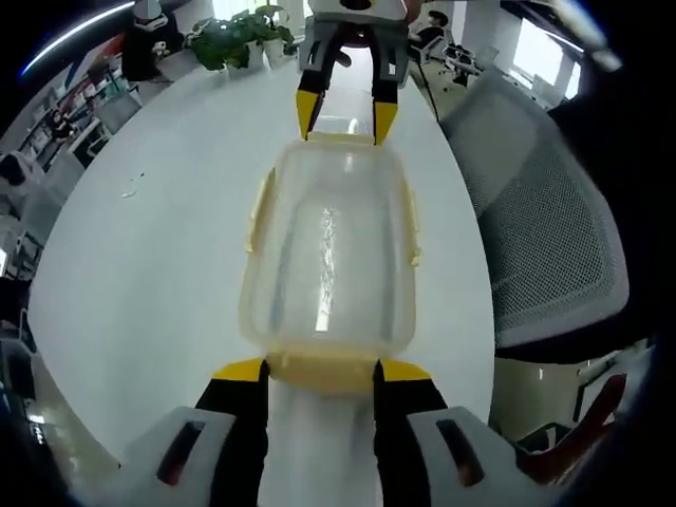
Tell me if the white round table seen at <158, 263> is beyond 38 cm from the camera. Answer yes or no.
No
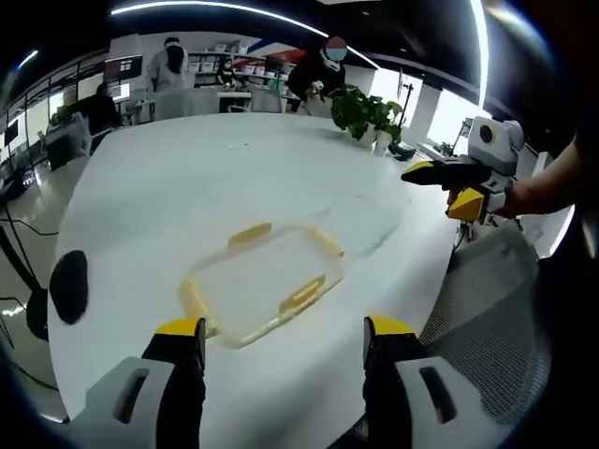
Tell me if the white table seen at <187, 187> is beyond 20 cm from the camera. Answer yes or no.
Yes
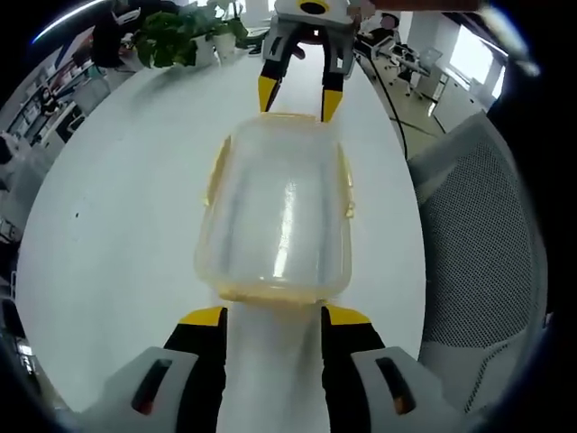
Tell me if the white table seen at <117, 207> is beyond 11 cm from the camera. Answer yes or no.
Yes
